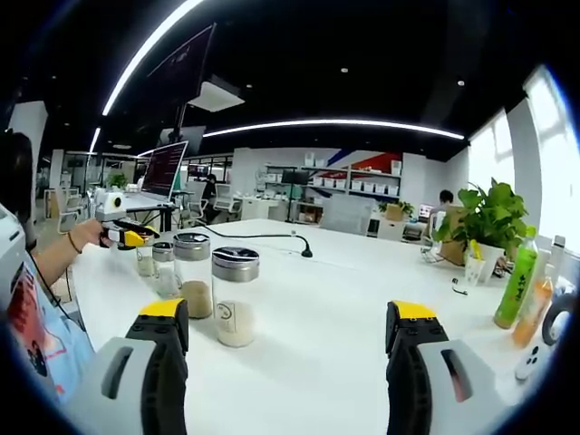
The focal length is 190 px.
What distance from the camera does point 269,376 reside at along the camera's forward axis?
0.501 feet

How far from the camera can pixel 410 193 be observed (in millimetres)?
4225

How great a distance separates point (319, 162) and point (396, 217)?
2.987 metres

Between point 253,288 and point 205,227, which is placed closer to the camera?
point 253,288

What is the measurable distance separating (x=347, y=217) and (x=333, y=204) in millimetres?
194

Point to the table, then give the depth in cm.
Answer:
(309, 290), 37.6 cm

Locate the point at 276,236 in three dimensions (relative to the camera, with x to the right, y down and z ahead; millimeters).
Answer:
(-52, 85, 853)

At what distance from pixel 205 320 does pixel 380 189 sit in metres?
5.069

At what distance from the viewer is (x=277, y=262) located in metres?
0.527

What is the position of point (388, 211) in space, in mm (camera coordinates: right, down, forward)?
(1602, -88, 2776)

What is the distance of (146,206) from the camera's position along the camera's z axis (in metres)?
0.522

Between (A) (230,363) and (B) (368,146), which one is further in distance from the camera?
(B) (368,146)

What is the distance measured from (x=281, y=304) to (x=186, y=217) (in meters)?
2.614

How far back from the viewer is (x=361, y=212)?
4.924 ft

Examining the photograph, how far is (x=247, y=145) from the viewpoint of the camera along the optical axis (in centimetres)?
531.6

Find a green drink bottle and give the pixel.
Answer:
(514, 281)

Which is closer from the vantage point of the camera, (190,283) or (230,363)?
(230,363)

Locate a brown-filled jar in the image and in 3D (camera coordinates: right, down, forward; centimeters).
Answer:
(190, 274), at (-12.8, 7.5, 21.9)

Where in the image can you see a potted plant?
[488,222]

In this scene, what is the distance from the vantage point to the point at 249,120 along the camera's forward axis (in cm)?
405.0

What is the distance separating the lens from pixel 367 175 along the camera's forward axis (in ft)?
15.366
